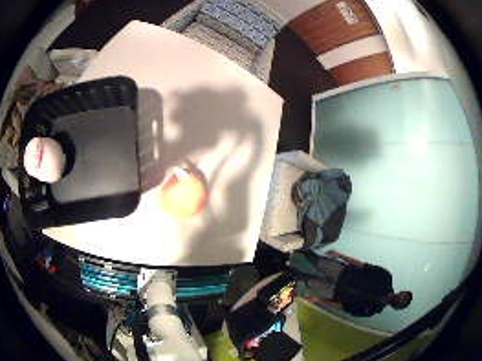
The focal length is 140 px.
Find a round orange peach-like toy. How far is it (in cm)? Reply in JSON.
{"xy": [184, 191], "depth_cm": 30.3}
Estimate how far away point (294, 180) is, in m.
1.202
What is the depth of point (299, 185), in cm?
114.0
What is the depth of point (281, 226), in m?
1.126
